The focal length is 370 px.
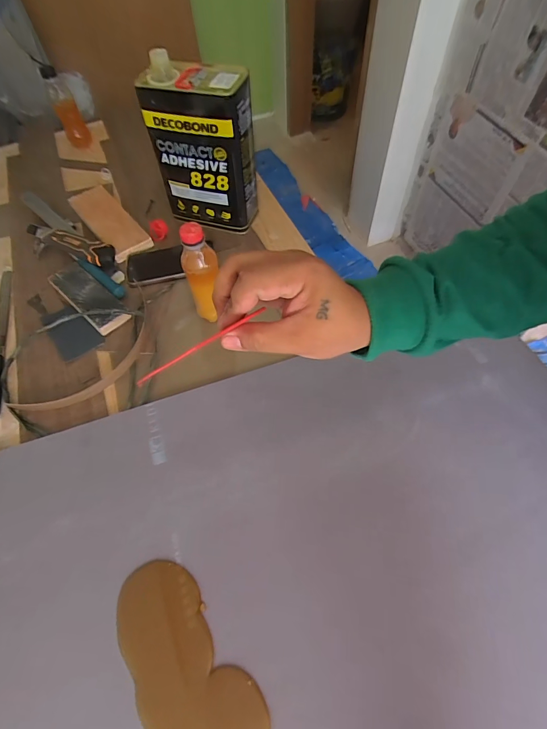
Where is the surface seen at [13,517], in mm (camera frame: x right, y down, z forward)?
(-327, 192, 459)

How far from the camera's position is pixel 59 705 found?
1.226 ft

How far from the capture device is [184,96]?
0.546 metres

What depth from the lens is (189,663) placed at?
38.5cm

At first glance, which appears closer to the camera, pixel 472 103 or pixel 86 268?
pixel 86 268

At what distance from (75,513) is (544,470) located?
1.956 ft

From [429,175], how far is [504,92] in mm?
345

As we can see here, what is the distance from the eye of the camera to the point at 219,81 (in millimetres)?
546

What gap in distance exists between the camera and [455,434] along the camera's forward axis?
50.6 cm

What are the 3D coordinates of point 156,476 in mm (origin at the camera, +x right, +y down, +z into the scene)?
(-156, 148, 488)

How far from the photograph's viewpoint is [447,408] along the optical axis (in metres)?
0.528

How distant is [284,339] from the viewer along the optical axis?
0.876ft

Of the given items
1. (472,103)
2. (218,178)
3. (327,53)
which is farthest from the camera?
(327,53)

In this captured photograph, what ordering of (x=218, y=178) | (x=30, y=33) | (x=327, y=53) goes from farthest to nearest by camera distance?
(x=327, y=53) > (x=30, y=33) > (x=218, y=178)

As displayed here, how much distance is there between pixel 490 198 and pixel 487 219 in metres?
0.054

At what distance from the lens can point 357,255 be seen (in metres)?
1.521

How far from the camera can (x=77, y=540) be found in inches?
17.48

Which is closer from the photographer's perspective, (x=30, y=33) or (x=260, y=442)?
(x=260, y=442)

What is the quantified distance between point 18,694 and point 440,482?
51.2 cm

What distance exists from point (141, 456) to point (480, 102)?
3.755ft

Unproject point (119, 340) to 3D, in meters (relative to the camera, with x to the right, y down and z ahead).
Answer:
(-0.254, -0.040, 0.603)

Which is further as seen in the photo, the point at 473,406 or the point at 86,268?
the point at 86,268

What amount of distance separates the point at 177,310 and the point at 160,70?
1.193 ft
